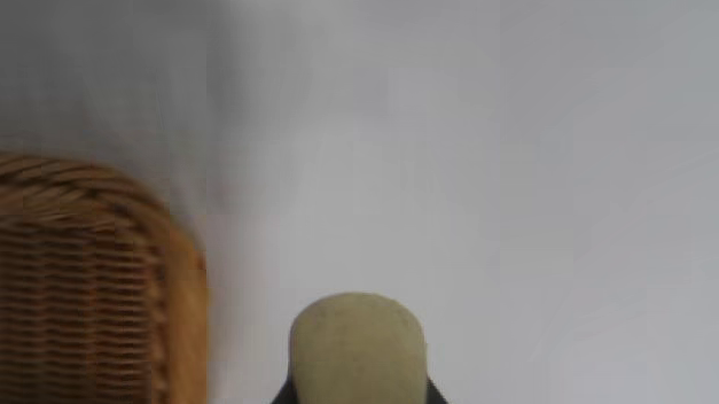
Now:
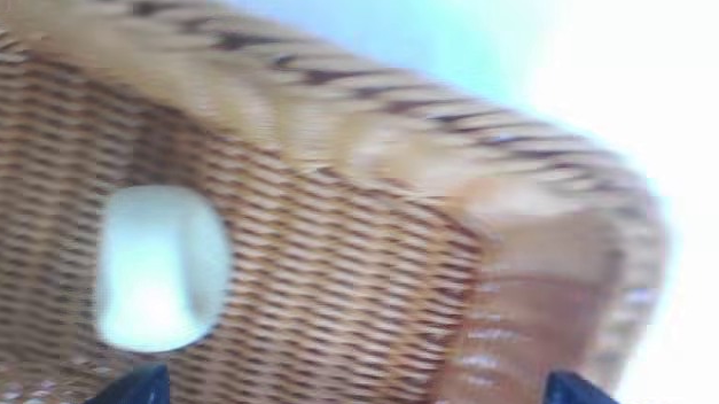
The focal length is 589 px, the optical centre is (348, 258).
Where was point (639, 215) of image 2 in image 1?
[131, 209]
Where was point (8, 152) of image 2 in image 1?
out of view
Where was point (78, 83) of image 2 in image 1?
out of view
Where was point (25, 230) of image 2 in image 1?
out of view
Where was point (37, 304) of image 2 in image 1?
out of view
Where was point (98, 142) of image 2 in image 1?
out of view
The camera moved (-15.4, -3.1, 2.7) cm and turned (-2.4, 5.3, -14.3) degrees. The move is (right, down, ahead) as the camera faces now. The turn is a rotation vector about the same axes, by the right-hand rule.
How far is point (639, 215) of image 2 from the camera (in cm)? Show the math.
In image 1: (131, 209)
Lens distortion: small
With the camera's turn undone = (131, 209) rotated by (2.4, -5.3, 14.3) degrees = (89, 120)
Disparity in x = 89 − 639 = -550 px
Pixels from centre = 89 − 348 = -259 px
Depth = (focal length × move right − pixels from centre × move ahead) / disparity = (589 × (-15.4) − (-259) × 2.7) / (-550) = (-9070.6 − (-699.3)) / (-550) = -8371.3 / (-550) = 15.2 cm
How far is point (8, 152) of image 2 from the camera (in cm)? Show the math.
In image 1: out of view, so can't triangulate
Depth by eye ≈ 23.8 cm
